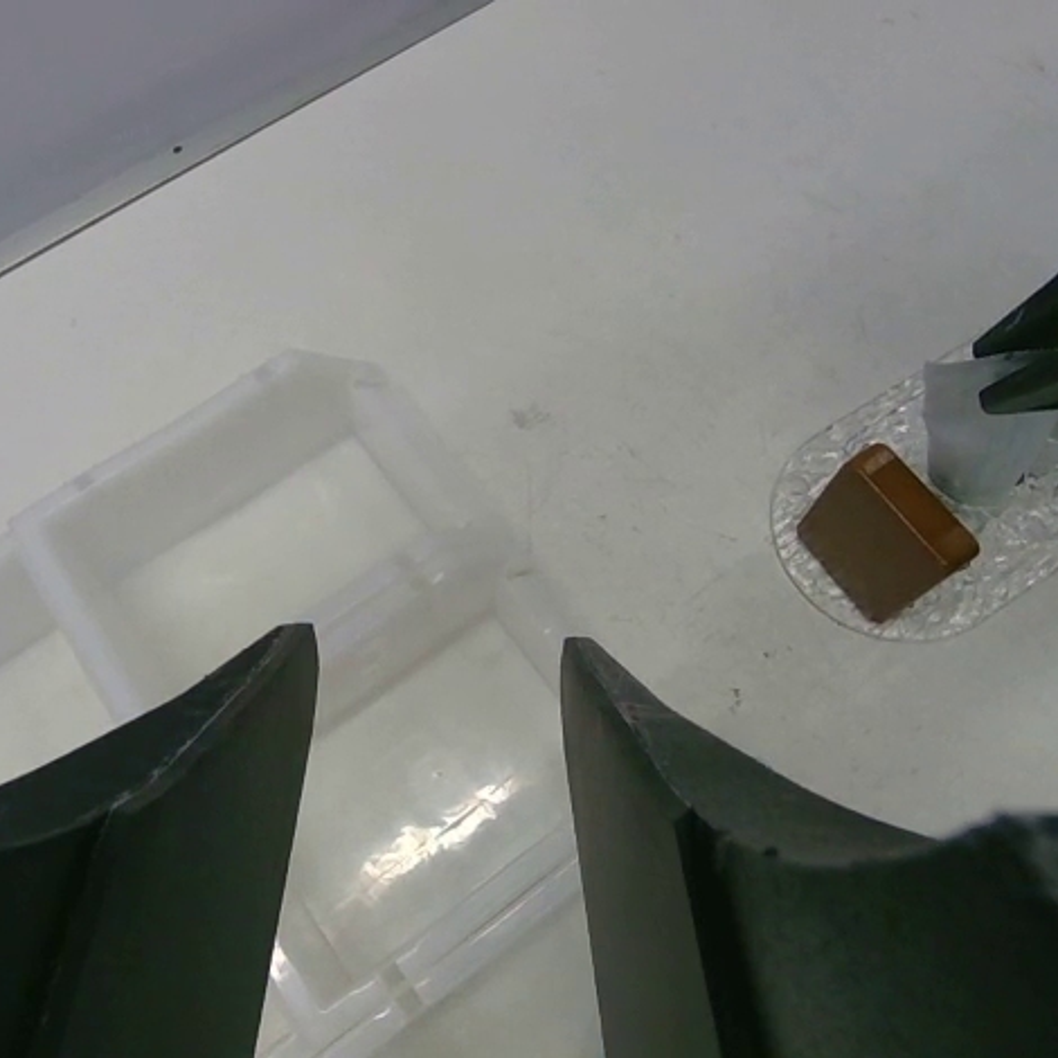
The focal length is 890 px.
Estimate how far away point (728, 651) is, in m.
0.415
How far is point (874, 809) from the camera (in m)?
0.387
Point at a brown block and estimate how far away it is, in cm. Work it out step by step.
Location: (885, 539)
Edges: (835, 478), (929, 588)
Span in the image = √((929 - 835)² + (588 - 478)²) = 145 px
Actual span ≈ 5.7 cm
Depth = focal length × actual span / span in the image = 890 × 5.7 / 145 = 35.0 cm
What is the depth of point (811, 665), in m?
0.410
